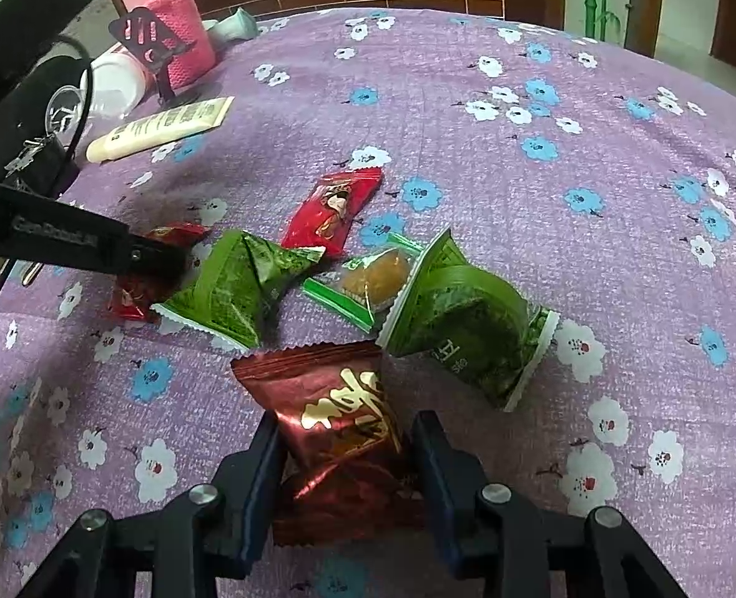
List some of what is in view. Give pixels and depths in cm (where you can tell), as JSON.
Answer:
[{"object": "pink knitted sleeve", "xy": [171, 18], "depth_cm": 27.5}, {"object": "clear packet", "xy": [373, 274]}, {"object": "crumpled dark red packet", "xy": [336, 399], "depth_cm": 9.9}]

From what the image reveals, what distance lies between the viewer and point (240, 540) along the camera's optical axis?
6.1cm

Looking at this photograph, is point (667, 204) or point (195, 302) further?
point (667, 204)

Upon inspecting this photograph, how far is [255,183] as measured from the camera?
0.683ft

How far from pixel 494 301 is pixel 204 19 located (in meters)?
1.297

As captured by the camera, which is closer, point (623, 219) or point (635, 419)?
point (635, 419)

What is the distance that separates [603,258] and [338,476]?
144mm

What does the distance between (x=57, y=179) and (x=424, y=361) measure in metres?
0.364

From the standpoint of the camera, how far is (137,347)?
0.513 ft

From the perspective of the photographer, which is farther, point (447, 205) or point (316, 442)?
point (447, 205)

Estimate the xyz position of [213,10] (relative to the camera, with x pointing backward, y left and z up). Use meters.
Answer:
(-0.862, 0.456, 0.895)

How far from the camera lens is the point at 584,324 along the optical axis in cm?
13.4

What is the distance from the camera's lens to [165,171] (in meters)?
0.238

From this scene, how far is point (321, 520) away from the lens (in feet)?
0.286

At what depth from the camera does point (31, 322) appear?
18.2 centimetres

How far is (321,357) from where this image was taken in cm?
10.8

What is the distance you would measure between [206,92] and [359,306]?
1.031 ft

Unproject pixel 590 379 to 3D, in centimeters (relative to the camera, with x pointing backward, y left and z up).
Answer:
(-12.2, -8.2, -2.8)
